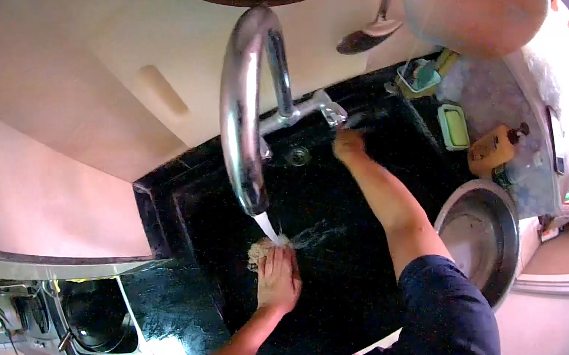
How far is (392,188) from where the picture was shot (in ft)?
1.23

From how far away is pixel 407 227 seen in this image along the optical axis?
0.992 ft

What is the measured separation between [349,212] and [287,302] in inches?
10.77

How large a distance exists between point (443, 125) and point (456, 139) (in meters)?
0.05

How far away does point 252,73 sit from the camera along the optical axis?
0.402ft

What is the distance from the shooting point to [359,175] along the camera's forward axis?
0.45 metres

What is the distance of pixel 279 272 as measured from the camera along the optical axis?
0.49m

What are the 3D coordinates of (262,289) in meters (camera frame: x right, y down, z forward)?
(-0.049, 0.258, 0.476)

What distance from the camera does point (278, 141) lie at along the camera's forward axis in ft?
2.18

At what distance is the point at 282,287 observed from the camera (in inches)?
18.48

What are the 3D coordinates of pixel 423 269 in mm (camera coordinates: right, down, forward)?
(166, 110, 219)

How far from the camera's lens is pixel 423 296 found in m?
0.22

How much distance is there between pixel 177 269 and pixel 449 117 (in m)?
0.79

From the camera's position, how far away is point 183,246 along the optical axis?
485 millimetres

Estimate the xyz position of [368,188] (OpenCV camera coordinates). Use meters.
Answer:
(0.163, 0.022, 0.419)
